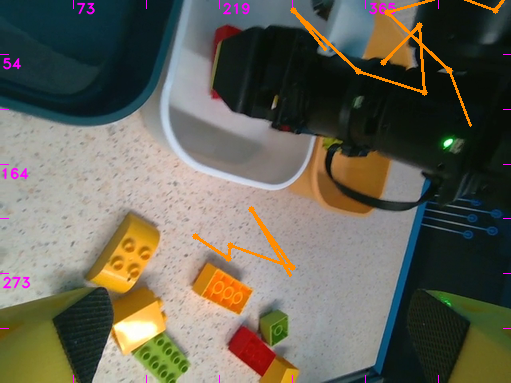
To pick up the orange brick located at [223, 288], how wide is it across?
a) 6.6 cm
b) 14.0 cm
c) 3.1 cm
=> c
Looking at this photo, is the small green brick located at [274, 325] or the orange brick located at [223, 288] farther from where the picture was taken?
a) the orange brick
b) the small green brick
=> b
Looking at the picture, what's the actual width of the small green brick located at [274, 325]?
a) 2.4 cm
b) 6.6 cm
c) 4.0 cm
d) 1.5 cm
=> c
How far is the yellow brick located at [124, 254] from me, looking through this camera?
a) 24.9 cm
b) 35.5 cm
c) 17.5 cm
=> a
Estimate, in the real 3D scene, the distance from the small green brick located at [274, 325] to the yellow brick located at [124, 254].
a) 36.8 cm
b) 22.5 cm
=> b
